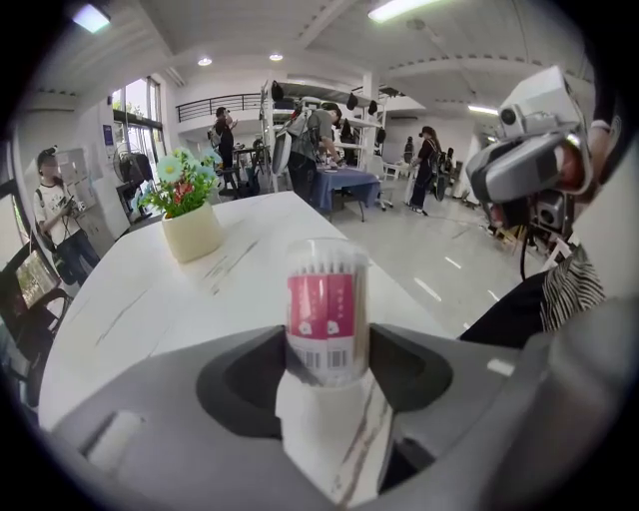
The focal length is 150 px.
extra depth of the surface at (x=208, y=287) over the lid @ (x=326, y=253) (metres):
0.09
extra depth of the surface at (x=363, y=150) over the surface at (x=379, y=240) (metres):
1.00
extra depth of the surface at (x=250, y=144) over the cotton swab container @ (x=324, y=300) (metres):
5.06
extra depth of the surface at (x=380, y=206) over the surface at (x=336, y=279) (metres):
2.49
